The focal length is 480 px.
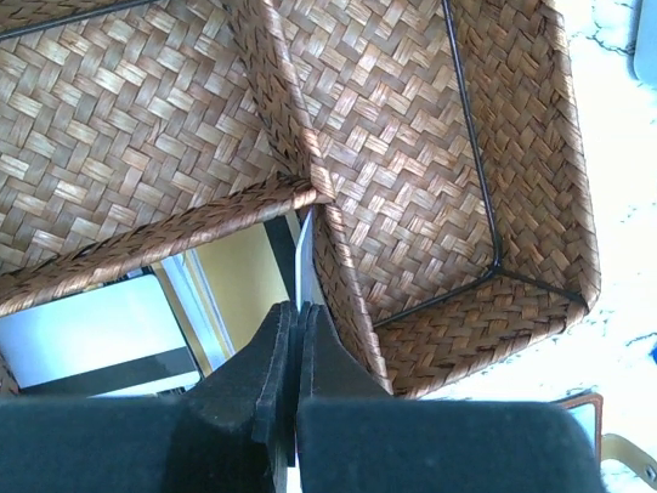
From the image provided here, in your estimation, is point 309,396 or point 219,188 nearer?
point 309,396

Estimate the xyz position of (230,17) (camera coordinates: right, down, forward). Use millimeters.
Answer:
(-44, -102, 213)

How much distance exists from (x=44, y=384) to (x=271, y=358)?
172mm

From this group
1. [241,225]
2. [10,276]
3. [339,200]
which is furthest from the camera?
[339,200]

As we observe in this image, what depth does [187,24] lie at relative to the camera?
0.215m

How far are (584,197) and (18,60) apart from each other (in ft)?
0.810

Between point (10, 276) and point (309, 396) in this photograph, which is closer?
point (309, 396)

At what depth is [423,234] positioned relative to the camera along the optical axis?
0.270 m

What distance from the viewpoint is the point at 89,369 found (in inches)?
8.39

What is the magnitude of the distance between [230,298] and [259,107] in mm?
90

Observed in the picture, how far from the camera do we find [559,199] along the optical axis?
8.52 inches

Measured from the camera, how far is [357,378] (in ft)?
0.290

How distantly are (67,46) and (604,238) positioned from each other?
0.320 meters

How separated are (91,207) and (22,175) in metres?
0.031

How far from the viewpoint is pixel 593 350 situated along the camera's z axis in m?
0.324

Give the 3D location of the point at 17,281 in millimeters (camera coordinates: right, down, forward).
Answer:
(-128, 14, 193)

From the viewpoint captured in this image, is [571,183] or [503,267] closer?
[571,183]

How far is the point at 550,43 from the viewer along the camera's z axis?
19.0 cm

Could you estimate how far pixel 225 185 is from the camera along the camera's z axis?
0.233m

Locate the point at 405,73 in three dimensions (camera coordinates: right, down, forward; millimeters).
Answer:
(40, -90, 248)

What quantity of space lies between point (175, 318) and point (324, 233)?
7.8cm

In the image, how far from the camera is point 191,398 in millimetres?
78

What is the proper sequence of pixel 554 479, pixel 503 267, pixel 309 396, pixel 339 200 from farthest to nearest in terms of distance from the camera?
pixel 503 267
pixel 339 200
pixel 309 396
pixel 554 479
